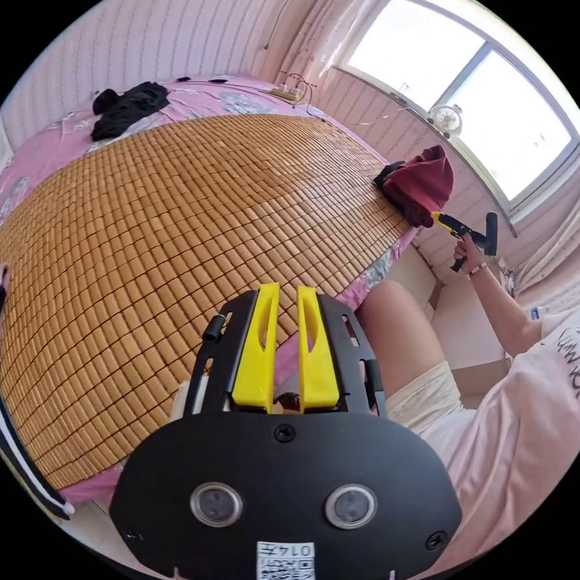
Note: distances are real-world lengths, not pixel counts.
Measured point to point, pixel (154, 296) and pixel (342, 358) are 30.5 centimetres apart.
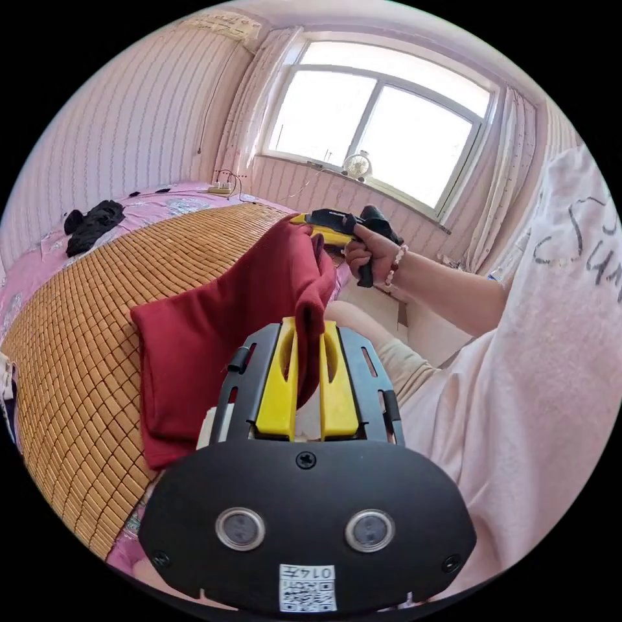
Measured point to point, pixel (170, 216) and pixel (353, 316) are 98.2 centimetres apart.
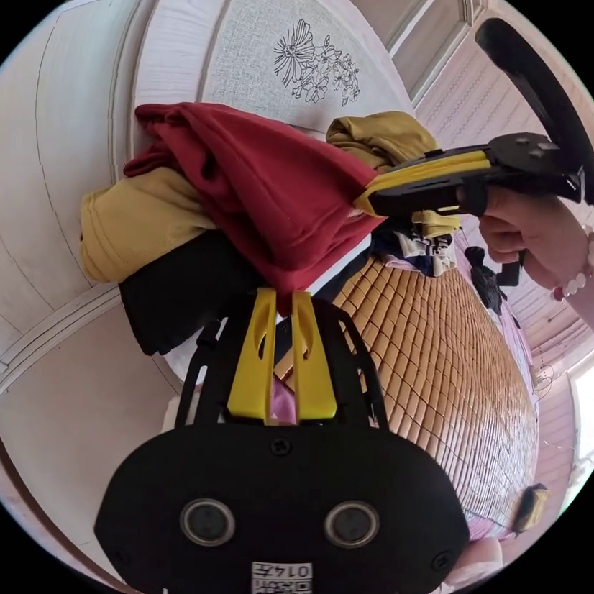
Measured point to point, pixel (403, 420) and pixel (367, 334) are 12.6 centimetres apart.
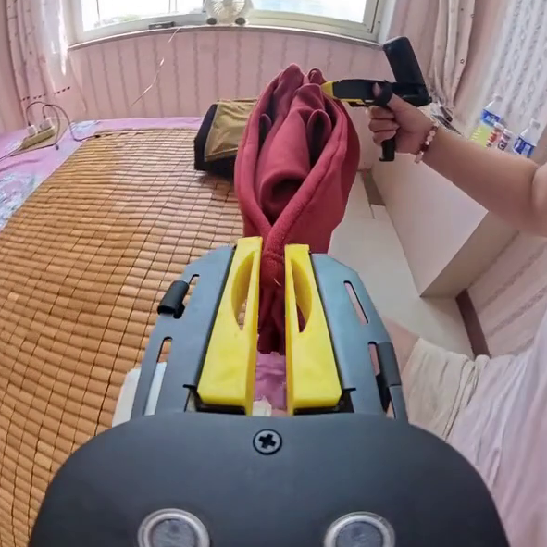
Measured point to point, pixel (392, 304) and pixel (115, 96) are 204.8 centimetres apart.
